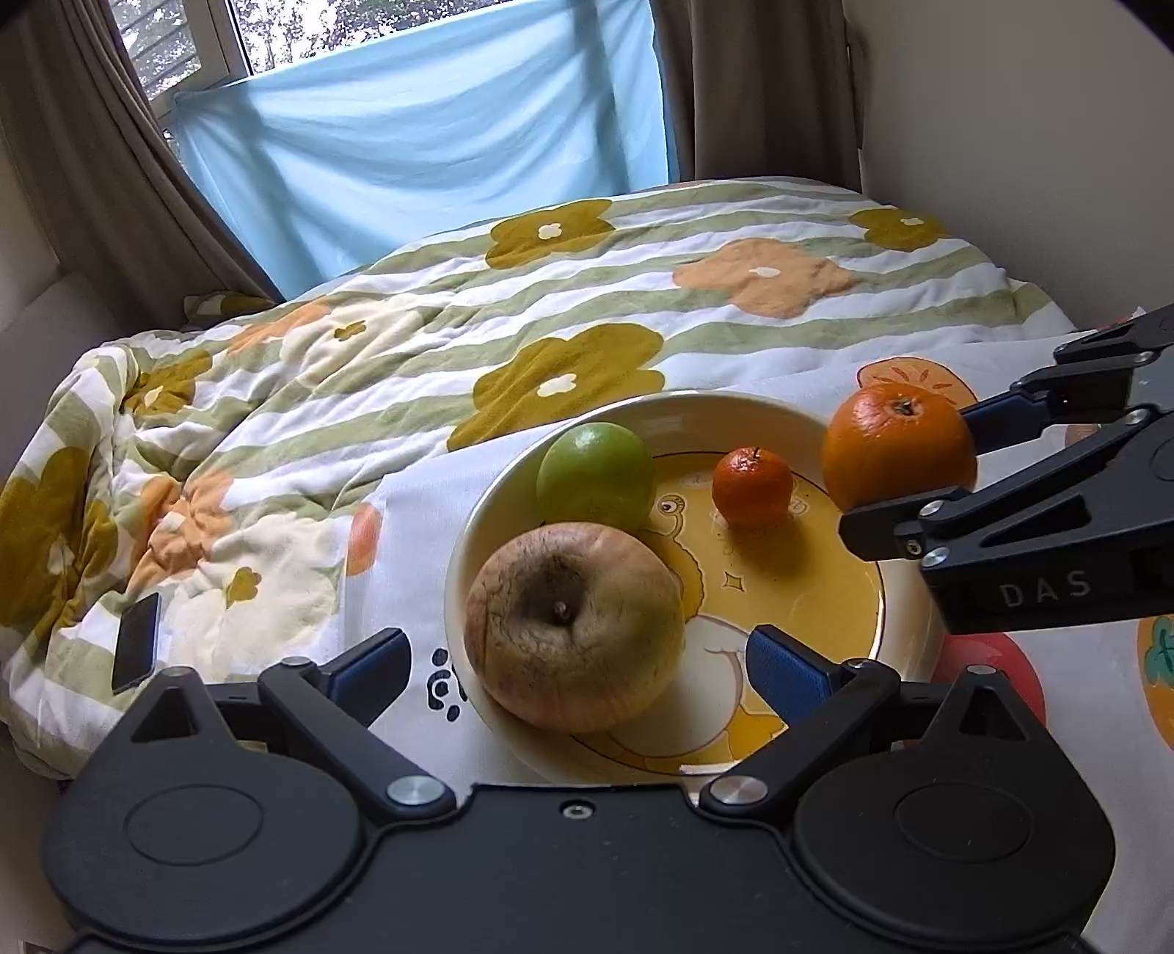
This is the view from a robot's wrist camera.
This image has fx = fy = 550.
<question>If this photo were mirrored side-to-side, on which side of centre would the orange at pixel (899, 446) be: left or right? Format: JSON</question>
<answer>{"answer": "left"}</answer>
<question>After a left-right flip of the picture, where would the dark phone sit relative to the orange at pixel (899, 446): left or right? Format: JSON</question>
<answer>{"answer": "right"}</answer>
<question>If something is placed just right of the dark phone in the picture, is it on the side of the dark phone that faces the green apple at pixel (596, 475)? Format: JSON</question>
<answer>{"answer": "yes"}</answer>
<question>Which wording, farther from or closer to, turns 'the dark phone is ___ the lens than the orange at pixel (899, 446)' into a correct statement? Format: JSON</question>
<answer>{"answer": "farther from"}</answer>
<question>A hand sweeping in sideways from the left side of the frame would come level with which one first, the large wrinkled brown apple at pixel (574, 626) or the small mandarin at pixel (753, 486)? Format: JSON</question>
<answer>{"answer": "the large wrinkled brown apple"}</answer>
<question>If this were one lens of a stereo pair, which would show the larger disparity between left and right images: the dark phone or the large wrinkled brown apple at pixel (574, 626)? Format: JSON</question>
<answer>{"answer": "the large wrinkled brown apple"}</answer>
